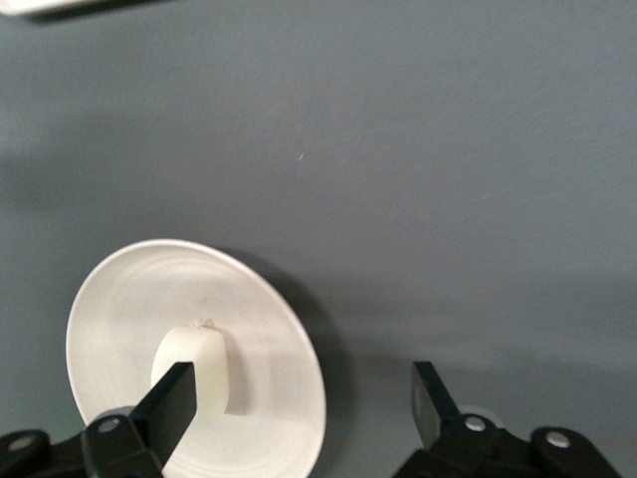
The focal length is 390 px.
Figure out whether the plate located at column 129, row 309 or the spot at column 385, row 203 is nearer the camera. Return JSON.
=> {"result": "spot at column 385, row 203"}
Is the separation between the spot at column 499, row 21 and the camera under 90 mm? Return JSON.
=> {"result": false}
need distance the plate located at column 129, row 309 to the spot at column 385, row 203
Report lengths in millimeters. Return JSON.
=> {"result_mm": 200}
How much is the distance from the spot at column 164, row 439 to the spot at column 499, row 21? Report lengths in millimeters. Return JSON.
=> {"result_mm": 242}
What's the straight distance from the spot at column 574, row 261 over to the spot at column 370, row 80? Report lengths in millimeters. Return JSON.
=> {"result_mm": 151}
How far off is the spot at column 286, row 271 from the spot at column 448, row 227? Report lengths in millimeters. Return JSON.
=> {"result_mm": 105}
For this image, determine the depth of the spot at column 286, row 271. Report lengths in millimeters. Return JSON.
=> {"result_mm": 254}
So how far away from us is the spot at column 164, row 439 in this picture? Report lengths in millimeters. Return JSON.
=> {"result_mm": 125}
